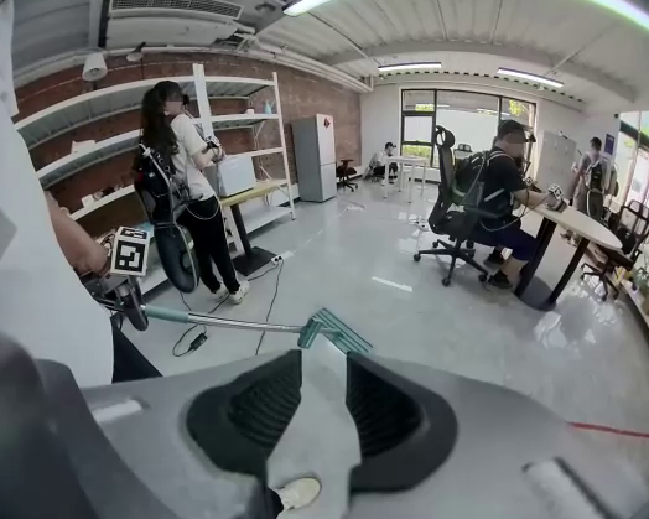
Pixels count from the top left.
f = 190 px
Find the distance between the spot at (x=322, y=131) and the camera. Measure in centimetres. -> I'd say 239.9 centimetres.
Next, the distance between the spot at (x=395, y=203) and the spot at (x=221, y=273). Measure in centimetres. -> Straight line: 264.5 centimetres.
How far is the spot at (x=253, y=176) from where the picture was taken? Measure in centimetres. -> The spot at (x=253, y=176) sits about 117.7 centimetres away.
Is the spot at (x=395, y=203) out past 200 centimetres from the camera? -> Yep.
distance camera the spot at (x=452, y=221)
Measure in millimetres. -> Approximately 1166 millimetres.
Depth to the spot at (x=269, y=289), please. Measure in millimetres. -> The camera is 1331 millimetres from the spot at (x=269, y=289).
